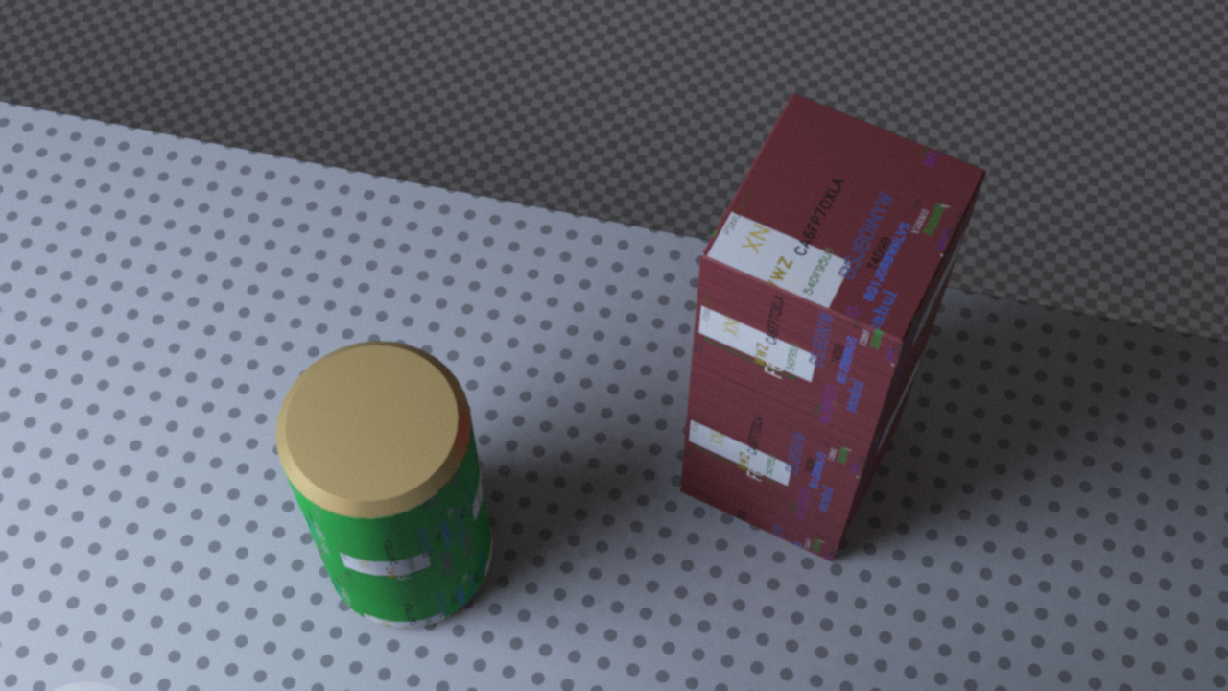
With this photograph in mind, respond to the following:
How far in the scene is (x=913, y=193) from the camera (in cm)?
53.5

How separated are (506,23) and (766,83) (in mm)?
273

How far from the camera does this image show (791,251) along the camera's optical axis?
0.53m

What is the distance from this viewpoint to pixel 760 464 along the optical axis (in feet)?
2.07

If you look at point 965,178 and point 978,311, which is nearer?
point 965,178

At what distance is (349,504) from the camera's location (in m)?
0.56

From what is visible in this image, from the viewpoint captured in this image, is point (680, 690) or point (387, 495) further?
point (680, 690)

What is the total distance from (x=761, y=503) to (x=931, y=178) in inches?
6.81

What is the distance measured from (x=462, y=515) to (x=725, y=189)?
3.505ft

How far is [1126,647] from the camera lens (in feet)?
2.16

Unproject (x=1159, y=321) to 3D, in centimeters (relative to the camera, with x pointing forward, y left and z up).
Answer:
(156.5, -50.4, 2.3)

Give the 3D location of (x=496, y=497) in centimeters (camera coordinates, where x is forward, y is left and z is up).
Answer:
(68.9, 4.8, -6.2)

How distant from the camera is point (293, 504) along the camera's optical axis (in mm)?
687

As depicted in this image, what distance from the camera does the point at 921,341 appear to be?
0.60 meters

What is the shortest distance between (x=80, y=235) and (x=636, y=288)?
247 millimetres

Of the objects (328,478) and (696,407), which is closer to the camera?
(328,478)

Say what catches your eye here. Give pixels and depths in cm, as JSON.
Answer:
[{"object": "box", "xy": [817, 319], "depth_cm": 52.2}]

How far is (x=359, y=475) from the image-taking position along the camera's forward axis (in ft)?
1.84
